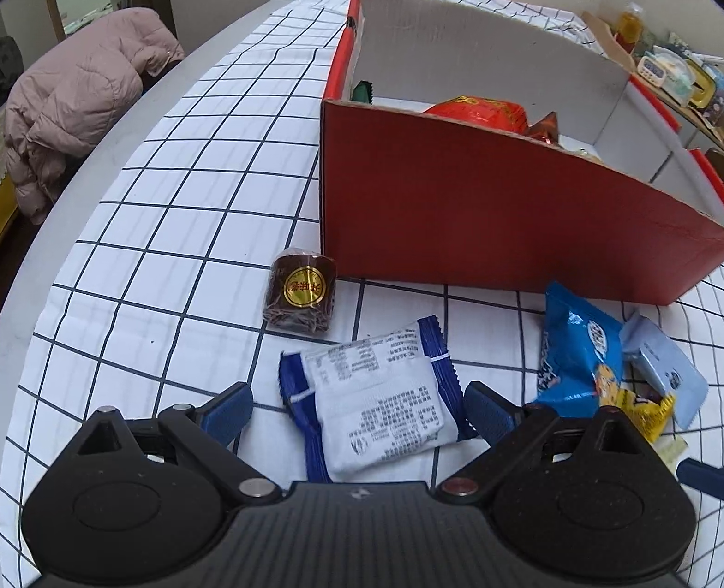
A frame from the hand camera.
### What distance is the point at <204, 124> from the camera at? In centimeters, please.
25.5 centimeters

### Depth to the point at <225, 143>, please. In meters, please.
0.241 meters

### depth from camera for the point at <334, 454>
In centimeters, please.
13.2 centimeters

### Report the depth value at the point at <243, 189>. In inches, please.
8.6 inches

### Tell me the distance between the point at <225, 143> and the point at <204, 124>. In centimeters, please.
4.5 centimeters

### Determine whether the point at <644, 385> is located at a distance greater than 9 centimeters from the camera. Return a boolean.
true

